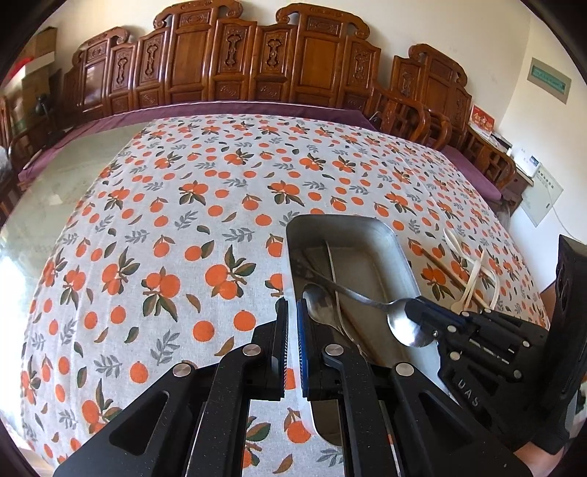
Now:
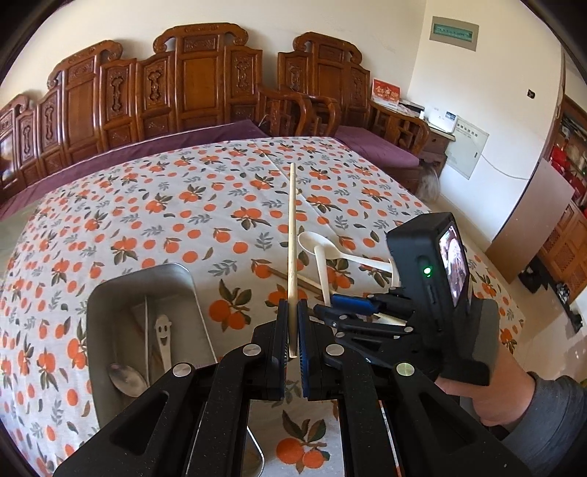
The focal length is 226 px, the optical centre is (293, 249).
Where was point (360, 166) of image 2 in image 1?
[466, 188]
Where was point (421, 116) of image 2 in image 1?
[508, 153]
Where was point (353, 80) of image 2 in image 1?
[456, 101]
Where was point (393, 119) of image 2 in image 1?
[486, 149]
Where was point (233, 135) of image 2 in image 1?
[347, 122]
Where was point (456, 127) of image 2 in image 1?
[537, 173]
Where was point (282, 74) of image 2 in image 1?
[395, 77]
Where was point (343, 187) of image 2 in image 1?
[458, 202]
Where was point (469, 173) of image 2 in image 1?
[538, 221]
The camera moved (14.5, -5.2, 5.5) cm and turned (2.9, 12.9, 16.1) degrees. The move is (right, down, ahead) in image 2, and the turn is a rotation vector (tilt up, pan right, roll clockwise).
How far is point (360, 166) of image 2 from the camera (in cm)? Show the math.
Same point in image 1: (466, 188)
Lens distortion: too large to triangulate
Depth by eye ≈ 56.1 cm
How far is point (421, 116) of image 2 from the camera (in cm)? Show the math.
Same point in image 1: (508, 153)
Lens distortion: too large to triangulate
Depth by eye ≈ 134.1 cm
